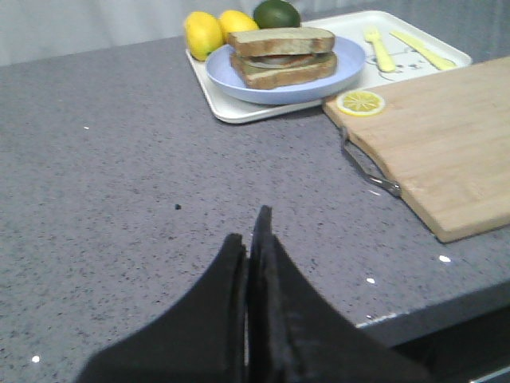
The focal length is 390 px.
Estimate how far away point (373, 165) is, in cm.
40.7
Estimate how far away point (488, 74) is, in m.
0.514
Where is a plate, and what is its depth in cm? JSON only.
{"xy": [349, 52], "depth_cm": 57.6}
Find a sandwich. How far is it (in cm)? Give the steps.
Position in the image: (272, 57)
Edge pixels: (230, 63), (332, 51)
Size in pixels = sqrt((332 - 230)^2 + (63 - 51)^2) = 103 px
Physical size: about 14.9 cm
Distance = focal length * physical size / size in pixels = 390 * 14.9 / 103 = 56.4 cm
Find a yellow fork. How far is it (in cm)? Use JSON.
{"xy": [372, 36], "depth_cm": 66.7}
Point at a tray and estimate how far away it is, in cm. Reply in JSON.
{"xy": [233, 111], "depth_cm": 52.3}
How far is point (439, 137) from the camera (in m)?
0.417
